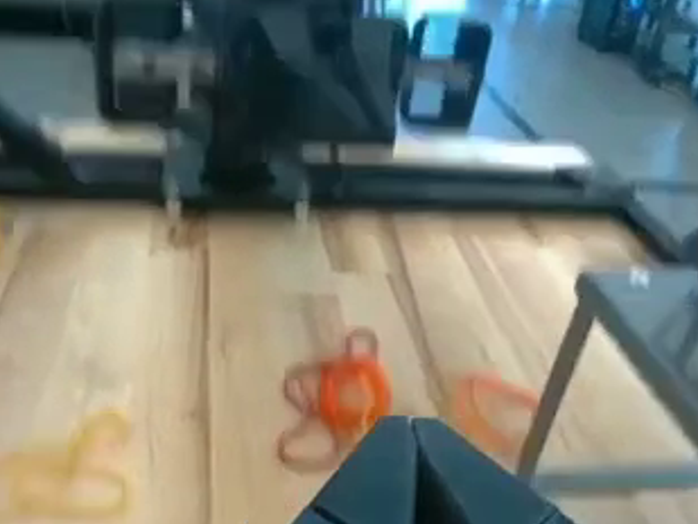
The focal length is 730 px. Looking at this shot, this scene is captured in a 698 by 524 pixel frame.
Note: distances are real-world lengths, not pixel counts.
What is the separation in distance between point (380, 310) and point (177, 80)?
10.05 inches

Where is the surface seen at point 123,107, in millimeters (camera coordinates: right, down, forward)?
(-97, -66, 319)

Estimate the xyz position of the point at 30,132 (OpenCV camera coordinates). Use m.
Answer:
(-0.253, -0.102, 0.589)

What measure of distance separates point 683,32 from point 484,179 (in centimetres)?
426.5

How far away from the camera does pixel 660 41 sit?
175.01 inches

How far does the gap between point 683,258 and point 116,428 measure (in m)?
0.474

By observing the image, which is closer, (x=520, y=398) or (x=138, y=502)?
(x=138, y=502)

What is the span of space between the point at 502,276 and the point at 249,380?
0.800 ft

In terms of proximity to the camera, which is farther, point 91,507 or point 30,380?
point 30,380

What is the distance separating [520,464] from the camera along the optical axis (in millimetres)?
389

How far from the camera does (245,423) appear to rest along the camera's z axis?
0.412 m

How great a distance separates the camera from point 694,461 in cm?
42.4

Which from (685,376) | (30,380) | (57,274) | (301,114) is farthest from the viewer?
(57,274)

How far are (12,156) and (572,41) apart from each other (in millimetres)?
4916

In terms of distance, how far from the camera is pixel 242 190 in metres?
0.637

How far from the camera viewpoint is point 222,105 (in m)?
0.317

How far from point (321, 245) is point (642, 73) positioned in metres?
4.527

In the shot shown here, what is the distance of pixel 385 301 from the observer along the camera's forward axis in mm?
539

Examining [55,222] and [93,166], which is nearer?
[55,222]

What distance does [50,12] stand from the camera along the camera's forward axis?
37.58 inches

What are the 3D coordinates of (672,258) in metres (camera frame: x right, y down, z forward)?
(0.277, -0.002, 0.625)

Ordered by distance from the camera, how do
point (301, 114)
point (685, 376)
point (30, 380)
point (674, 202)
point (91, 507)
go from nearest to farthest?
point (685, 376) < point (301, 114) < point (91, 507) < point (30, 380) < point (674, 202)

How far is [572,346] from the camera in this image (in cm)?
34.0
